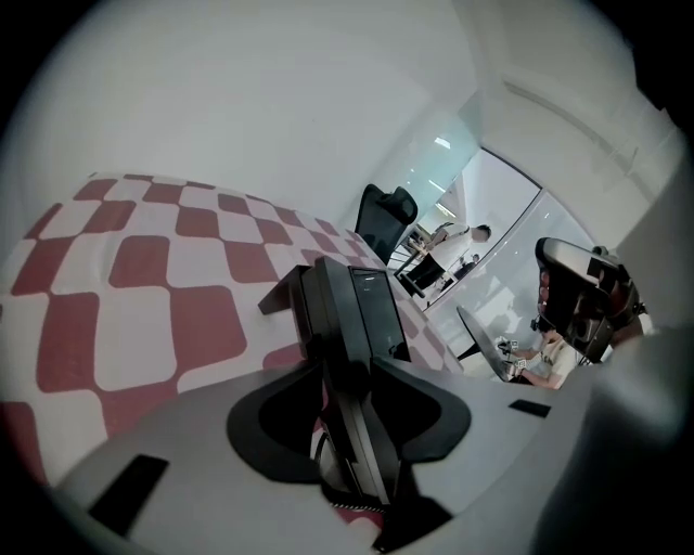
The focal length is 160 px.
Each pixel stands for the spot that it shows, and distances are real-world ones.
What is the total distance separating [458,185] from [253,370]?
10.903 feet

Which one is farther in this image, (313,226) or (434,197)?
(434,197)

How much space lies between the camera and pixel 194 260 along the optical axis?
151mm

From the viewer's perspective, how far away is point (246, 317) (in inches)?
5.98

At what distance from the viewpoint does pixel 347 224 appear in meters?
1.42

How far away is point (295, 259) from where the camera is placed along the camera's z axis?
0.28 meters

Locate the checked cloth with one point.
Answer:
(142, 292)

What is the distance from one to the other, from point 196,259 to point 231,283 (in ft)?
0.18

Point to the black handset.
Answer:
[357, 434]

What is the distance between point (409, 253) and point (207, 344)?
344.7cm

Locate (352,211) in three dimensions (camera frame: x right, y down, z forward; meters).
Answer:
(0.051, -0.579, 1.331)

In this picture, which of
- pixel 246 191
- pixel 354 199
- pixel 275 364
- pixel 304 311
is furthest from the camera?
pixel 354 199

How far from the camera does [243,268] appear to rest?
0.630ft

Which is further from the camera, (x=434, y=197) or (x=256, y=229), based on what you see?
(x=434, y=197)

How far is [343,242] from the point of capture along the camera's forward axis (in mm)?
481

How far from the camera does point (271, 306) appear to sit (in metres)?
0.15

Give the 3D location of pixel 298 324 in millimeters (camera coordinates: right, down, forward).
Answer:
(-34, 32, 111)

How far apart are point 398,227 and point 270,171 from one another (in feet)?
3.00

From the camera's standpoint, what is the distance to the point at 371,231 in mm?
1016
